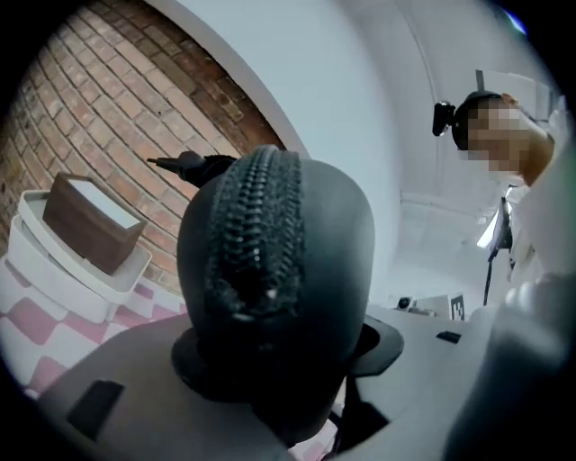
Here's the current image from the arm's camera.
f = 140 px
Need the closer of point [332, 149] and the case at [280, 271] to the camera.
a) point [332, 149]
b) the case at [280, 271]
b

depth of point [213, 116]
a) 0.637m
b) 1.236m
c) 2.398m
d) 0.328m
d

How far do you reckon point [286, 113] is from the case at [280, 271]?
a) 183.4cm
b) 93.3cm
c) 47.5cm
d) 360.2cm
c

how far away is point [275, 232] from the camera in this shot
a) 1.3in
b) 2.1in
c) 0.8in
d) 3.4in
b

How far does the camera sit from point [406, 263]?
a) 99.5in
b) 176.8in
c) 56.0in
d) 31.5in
a

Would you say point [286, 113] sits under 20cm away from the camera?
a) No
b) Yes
a

